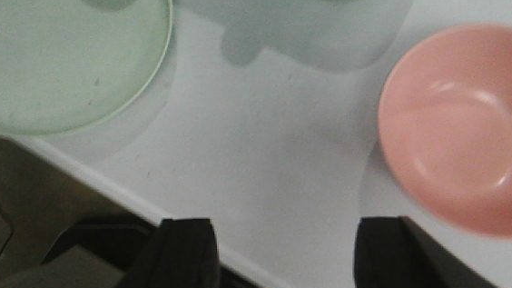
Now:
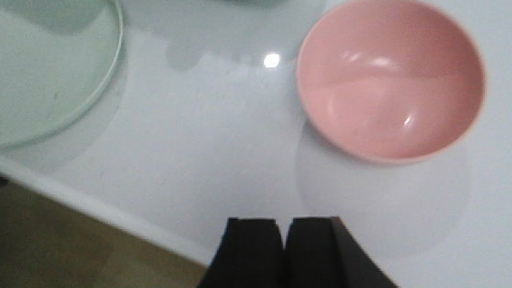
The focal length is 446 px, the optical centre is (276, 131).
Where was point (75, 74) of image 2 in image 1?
[121, 55]
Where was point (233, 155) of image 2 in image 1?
[288, 174]
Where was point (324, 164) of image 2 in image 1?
[389, 198]
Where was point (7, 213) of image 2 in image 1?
hidden
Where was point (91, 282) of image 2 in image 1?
hidden
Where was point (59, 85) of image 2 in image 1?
[103, 67]
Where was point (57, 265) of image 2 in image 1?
hidden
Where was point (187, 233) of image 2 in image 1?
[231, 257]
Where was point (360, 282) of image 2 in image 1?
on the gripper
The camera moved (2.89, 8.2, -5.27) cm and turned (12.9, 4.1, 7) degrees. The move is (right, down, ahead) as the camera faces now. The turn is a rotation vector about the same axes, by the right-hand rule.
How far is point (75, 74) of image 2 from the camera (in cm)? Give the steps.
In image 1: (121, 55)
Lens distortion: small
With the camera's turn undone = (121, 55) rotated by (-12.9, -4.1, -7) degrees = (83, 177)
Disparity in y = 177 - 74 = 103 px
Pixels from centre = 177 - 131 = 46 px
Depth = (focal length · move down - pixels from centre · move ahead) / disparity = (446 · 8.2 - 46 · (-5.27)) / 103 = (3657.2 - (-242.42)) / 103 = 3899.62 / 103 = 37.9 cm
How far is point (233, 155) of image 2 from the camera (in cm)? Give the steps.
In image 1: (288, 174)
Lens distortion: small
With the camera's turn undone = (288, 174) rotated by (-12.9, -4.1, -7) degrees = (268, 279)
Disparity in y = 279 - 155 = 124 px
Pixels from centre = 279 - 131 = 148 px
Depth = (focal length · move down - pixels from centre · move ahead) / disparity = (446 · 8.2 - 148 · (-5.27)) / 124 = (3657.2 - (-779.96)) / 124 = 4437.16 / 124 = 35.8 cm
